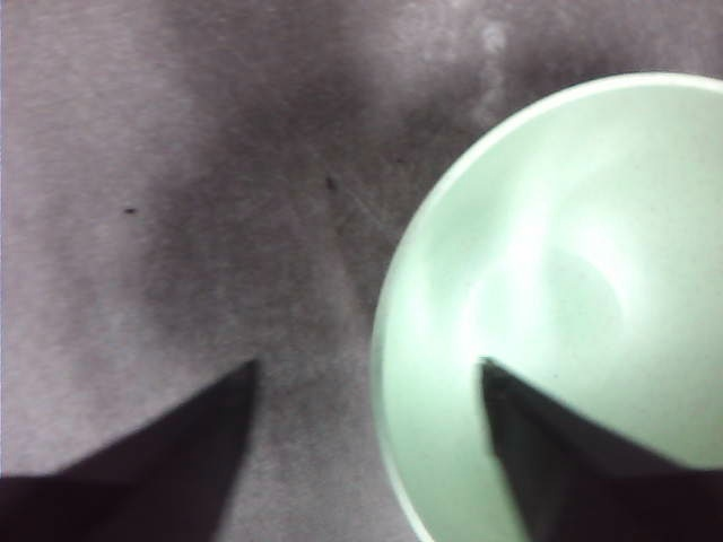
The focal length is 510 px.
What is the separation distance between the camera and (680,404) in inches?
7.17

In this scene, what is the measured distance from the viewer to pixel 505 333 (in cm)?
19.8

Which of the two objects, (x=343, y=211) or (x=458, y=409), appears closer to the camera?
(x=458, y=409)

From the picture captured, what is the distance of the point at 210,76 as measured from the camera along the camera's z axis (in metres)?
0.194

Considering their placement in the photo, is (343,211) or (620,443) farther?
(343,211)

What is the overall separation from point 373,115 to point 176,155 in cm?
7.6

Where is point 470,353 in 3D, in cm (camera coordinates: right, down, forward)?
(3.8, 3.1, 19.2)

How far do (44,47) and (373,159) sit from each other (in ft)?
0.420

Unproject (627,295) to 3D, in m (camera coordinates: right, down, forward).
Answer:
(0.098, 0.009, 0.197)

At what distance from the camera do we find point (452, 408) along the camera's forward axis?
0.568 ft

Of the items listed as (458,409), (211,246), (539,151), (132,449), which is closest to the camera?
(132,449)

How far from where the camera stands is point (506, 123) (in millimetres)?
125

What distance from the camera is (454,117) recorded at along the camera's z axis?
0.201 meters

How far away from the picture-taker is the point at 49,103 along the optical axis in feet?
0.624

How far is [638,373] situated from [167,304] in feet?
0.592

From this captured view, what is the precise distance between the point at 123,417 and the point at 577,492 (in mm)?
168

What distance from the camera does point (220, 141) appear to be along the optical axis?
19.5 cm

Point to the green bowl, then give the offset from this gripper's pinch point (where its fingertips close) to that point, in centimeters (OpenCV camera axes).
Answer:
(566, 283), offset (7.6, -2.2, 6.7)
